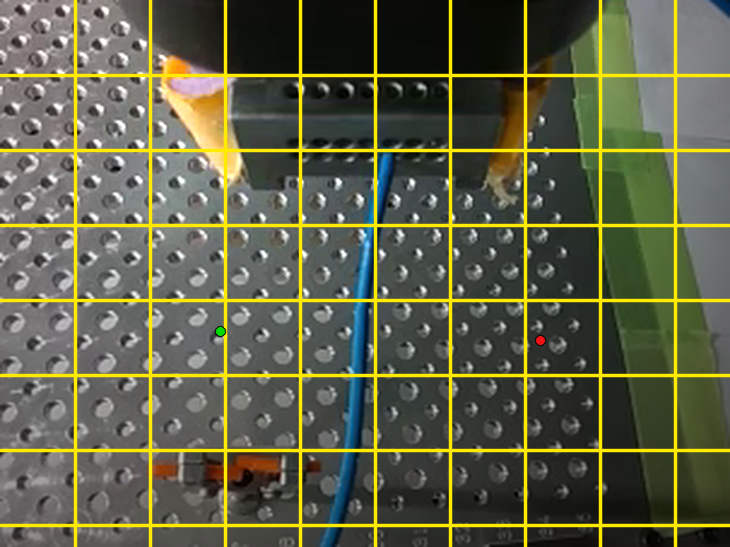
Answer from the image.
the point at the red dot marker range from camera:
37.0 cm
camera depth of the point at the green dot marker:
34.9 cm
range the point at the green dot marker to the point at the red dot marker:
16.0 cm
